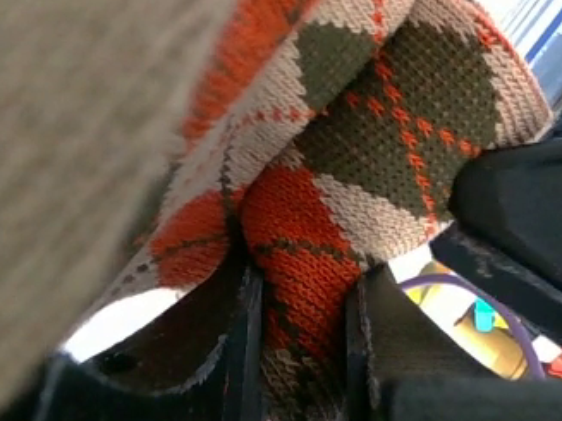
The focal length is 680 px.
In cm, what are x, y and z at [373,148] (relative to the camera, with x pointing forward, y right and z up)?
(11.3, 1.6, 1.1)

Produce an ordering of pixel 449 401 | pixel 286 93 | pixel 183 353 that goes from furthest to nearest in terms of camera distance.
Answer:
pixel 286 93 → pixel 183 353 → pixel 449 401

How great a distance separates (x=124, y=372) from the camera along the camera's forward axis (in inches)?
2.94

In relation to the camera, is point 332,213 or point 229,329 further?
point 332,213

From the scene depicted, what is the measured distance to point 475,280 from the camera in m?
0.17

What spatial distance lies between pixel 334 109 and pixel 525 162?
0.03 meters

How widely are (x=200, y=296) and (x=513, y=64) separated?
0.215ft

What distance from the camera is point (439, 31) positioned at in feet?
0.37

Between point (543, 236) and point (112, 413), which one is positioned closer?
point (112, 413)

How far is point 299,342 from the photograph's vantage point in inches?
4.48

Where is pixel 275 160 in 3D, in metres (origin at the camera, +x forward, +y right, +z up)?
(0.117, -0.001, 0.009)

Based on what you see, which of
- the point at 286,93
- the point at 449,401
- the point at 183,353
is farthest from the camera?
the point at 286,93

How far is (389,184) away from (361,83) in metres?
0.02

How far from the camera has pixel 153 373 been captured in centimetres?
7.3

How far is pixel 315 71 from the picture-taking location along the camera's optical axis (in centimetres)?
10.3

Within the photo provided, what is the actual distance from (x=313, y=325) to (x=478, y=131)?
1.70 inches

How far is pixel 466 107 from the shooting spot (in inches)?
4.37

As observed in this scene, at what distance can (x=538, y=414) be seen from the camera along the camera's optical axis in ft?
0.10

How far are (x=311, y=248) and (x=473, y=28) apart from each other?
0.155 ft

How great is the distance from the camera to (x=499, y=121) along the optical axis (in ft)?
0.37

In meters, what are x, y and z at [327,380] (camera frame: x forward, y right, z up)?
(0.116, 0.008, -0.029)

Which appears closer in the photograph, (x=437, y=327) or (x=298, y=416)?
(x=437, y=327)

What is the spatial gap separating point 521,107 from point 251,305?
0.187 feet
